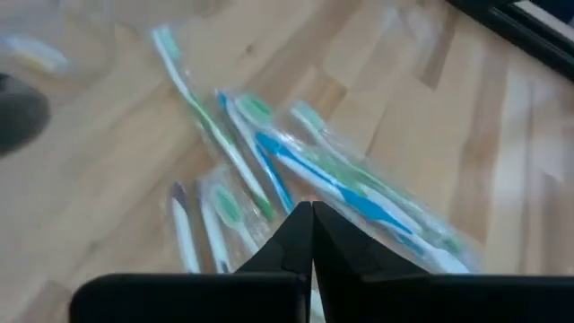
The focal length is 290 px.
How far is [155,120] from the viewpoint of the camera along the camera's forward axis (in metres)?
0.219

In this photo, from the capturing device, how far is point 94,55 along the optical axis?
228 millimetres

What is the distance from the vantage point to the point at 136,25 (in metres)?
0.255

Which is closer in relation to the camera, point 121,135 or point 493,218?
point 121,135

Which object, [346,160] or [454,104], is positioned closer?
[346,160]

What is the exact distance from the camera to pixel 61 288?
157mm

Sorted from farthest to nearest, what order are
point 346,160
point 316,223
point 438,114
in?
1. point 438,114
2. point 346,160
3. point 316,223

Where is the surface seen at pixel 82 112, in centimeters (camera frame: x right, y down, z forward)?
(-14.6, -3.7, 20.5)

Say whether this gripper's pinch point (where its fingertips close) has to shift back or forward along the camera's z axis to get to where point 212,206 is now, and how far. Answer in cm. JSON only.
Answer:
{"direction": "forward", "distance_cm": 9.2}

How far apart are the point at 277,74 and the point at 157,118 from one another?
0.118 meters

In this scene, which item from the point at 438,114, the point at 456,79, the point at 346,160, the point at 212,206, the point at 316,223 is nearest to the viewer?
the point at 316,223

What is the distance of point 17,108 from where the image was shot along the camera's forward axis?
193 millimetres

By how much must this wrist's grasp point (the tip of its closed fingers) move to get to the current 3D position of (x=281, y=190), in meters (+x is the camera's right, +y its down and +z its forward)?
(-0.016, 0.001, 0.109)

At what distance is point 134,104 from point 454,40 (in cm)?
42.4

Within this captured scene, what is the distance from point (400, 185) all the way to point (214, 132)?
16.7cm

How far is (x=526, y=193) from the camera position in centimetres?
30.5

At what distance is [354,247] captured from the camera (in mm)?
69

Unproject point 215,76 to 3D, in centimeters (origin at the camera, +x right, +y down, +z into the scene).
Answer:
(-6.4, -7.7, 25.5)

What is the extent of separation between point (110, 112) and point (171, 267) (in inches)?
4.79

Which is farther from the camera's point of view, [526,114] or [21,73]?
[526,114]

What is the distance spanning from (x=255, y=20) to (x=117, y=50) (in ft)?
0.452

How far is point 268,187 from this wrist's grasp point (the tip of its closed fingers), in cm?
11.4

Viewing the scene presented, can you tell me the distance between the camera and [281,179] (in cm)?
22.4

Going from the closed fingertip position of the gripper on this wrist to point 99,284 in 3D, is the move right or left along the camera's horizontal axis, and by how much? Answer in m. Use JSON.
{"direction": "left", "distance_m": 0.032}

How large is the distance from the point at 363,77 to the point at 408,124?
69 millimetres

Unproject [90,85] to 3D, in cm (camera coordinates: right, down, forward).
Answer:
(-14.9, -5.9, 21.6)

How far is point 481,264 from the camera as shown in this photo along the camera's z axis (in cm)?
24.7
